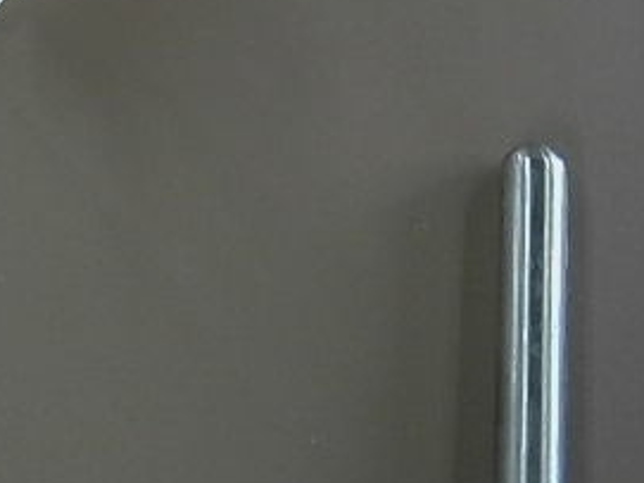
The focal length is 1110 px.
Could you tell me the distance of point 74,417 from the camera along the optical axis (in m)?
0.40

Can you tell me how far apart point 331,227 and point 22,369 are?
0.403 feet

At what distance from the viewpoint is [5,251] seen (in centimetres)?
40.7

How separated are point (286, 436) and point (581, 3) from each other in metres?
0.20

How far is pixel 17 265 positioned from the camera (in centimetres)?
40.7

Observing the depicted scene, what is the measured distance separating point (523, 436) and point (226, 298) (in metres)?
0.12

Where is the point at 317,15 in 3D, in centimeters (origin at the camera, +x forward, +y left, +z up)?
(41.9, 0.2, 8.7)

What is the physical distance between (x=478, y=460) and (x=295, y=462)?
6.6 centimetres

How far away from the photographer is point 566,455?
0.40 m

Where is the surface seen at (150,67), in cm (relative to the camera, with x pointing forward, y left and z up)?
(41.5, 6.5, 6.6)

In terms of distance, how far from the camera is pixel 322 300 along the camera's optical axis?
0.41 meters

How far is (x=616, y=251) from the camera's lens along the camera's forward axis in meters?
0.42

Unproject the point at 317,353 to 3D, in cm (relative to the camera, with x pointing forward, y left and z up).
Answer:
(40.9, 0.2, -4.0)

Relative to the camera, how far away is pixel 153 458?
40.4 cm

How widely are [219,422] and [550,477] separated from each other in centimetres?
11.7

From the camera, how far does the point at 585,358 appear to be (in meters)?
0.41

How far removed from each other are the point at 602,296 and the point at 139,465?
0.18 metres

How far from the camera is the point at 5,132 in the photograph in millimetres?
410
